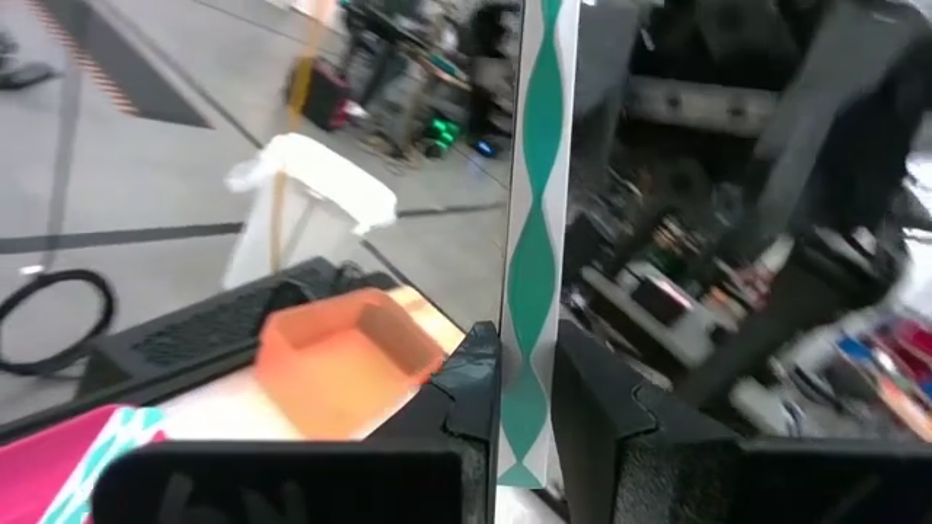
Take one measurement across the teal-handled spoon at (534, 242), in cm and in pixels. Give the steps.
Actual size ≈ 1.0 cm
Edges: (507, 241), (562, 245)
Size in pixels = √((562 − 507)² + (245 − 241)²) = 55 px
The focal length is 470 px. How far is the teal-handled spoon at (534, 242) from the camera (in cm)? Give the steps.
Depth = focal length × actual size / size in pixels = 470 × 1.0 / 55 = 8.5 cm
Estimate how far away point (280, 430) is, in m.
0.429
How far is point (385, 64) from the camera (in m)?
4.028
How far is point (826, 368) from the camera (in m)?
3.422
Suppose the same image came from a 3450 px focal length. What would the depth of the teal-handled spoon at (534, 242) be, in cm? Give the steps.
Depth = focal length × actual size / size in pixels = 3450 × 1.0 / 55 = 62.7 cm
